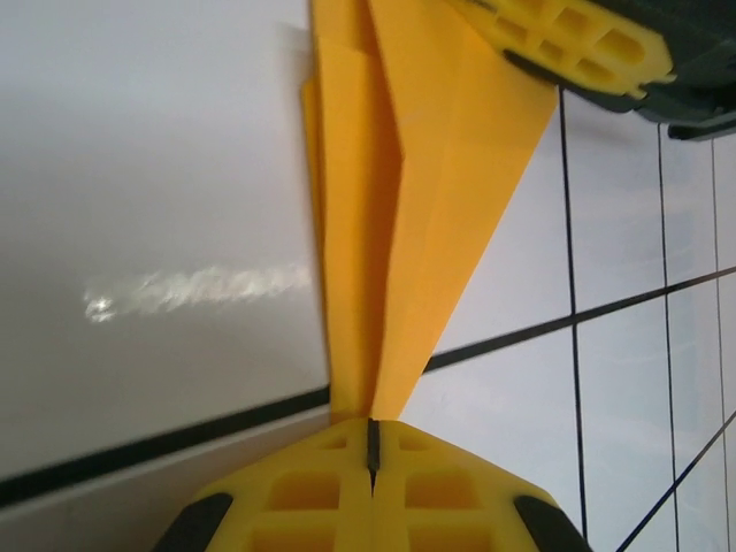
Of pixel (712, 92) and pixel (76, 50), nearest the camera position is pixel (76, 50).
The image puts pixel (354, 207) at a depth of ten centimetres.
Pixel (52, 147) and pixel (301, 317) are five centimetres apart.
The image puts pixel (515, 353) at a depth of fourteen centimetres.
